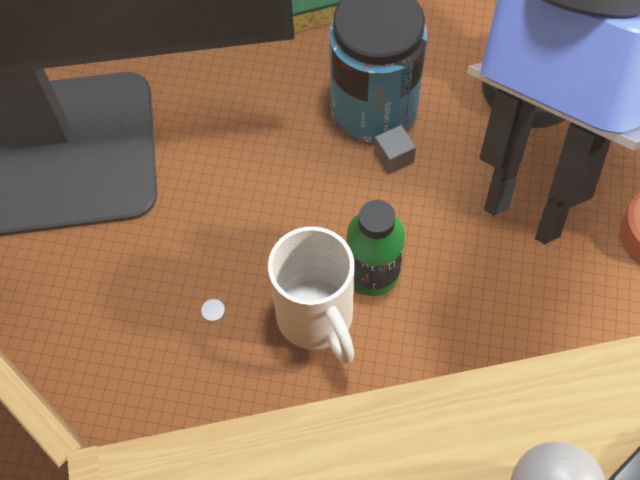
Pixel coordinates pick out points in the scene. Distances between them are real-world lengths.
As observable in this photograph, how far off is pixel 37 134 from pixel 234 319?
0.875ft

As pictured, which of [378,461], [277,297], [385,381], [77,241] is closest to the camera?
[378,461]

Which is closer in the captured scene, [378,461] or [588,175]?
[378,461]

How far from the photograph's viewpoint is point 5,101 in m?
0.850

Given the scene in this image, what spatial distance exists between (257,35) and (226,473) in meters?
0.448

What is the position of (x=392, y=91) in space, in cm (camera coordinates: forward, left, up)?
(84.6, -6.5, 13.4)

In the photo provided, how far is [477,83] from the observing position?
954mm

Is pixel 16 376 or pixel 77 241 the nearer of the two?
pixel 16 376

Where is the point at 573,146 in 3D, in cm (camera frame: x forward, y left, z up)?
(54.4, -14.7, 5.4)

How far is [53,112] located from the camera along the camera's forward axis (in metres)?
0.874

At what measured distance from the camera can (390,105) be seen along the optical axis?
865mm

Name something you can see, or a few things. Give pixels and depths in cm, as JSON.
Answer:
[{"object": "coin", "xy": [213, 310], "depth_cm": 84.5}, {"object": "mug", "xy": [313, 278], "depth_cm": 85.2}]

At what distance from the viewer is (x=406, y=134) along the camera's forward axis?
0.894m

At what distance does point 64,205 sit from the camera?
34.98 inches

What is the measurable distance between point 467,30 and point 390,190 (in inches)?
8.31

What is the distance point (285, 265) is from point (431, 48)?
1.035 feet

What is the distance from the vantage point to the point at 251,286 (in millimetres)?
858

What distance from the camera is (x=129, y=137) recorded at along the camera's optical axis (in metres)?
0.922
